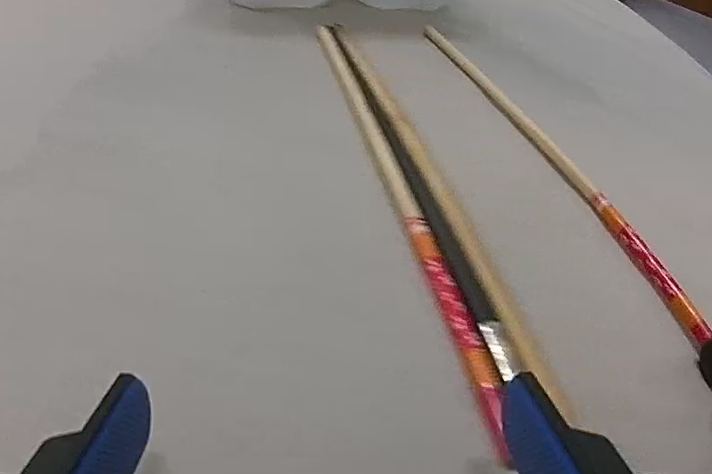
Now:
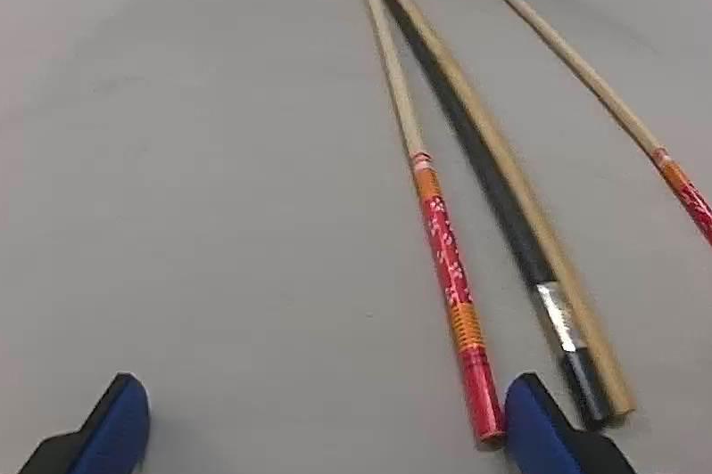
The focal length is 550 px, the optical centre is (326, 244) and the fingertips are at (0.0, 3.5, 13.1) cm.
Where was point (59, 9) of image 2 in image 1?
[40, 67]
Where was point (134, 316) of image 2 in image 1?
[128, 352]
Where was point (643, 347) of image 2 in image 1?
[585, 373]
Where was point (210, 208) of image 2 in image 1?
[194, 259]
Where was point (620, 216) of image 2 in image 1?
[559, 258]
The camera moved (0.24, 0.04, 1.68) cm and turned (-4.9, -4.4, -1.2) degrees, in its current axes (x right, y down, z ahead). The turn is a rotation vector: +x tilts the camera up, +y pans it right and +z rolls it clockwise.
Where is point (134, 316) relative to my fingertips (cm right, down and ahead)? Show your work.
Same point in image 1: (128, 352)
Lens distortion: too large to triangulate
Depth by eye ≈ 12.9 cm
Right of the camera ≈ -4.7 cm
Down from the camera ≈ 1.8 cm
Offset = (right, down, depth) - fingertips = (-4.7, 1.8, 12.9) - (0.0, 3.5, 13.1) = (-4.7, -1.7, -0.2) cm
If I closed now, would that point be between the fingertips? maybe
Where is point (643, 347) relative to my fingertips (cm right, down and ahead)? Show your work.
Same point in image 1: (585, 373)
Lens distortion: too large to triangulate
Depth by eye ≈ 12.6 cm
Right of the camera ≈ 8.4 cm
Down from the camera ≈ 2.7 cm
Offset = (right, down, depth) - fingertips = (8.4, 2.7, 12.6) - (0.0, 3.5, 13.1) = (8.4, -0.8, -0.5) cm
If I closed now, would that point be between the fingertips? no
